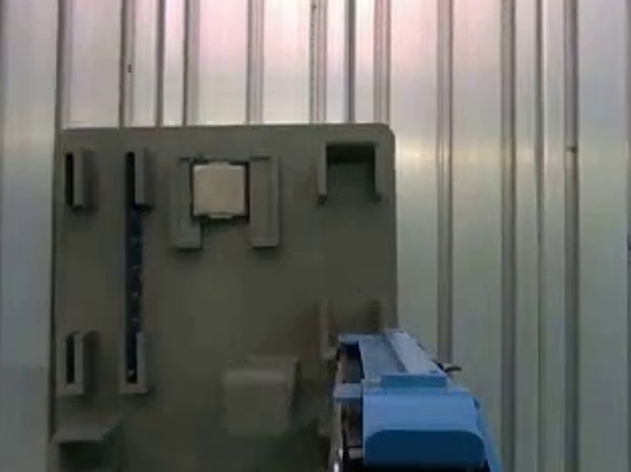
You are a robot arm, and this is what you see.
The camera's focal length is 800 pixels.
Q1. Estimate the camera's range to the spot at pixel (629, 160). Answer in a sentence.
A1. The depth of the spot at pixel (629, 160) is 501 millimetres.

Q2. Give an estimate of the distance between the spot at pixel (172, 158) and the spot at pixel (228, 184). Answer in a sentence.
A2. Going straight from the spot at pixel (172, 158) to the spot at pixel (228, 184) covers 37 millimetres.

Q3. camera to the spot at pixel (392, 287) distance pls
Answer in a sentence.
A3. In camera coordinates, the spot at pixel (392, 287) has a depth of 487 millimetres.

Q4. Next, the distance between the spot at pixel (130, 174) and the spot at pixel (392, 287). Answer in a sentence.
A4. Taking depth into account, the spot at pixel (130, 174) and the spot at pixel (392, 287) are 169 millimetres apart.

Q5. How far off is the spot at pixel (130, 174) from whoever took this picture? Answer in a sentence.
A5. The depth of the spot at pixel (130, 174) is 470 millimetres.

